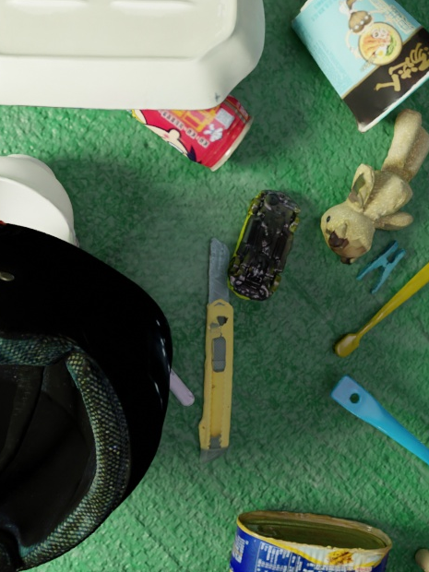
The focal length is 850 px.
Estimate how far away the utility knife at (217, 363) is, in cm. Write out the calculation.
Opposite edges: (225, 245), (212, 458)
Actual span across the line of sight ~ 19.6 cm
Span in the image = sqrt((225 - 212)**2 + (458 - 245)**2) = 213 px
Depth = focal length * actual span / span in the image = 850 * 19.6 / 213 = 78.2 cm
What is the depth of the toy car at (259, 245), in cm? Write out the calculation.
Opposite edges: (281, 191), (245, 299)
Actual span across the line of sight ~ 10.4 cm
Span in the image = sqrt((281 - 245)**2 + (299 - 191)**2) = 114 px
Depth = focal length * actual span / span in the image = 850 * 10.4 / 114 = 77.5 cm
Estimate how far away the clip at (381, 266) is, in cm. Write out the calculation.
Opposite edges: (357, 279), (398, 241)
Actual span across the line of sight ~ 5.4 cm
Span in the image = sqrt((398 - 357)**2 + (279 - 241)**2) = 56 px
Depth = focal length * actual span / span in the image = 850 * 5.4 / 56 = 82.0 cm
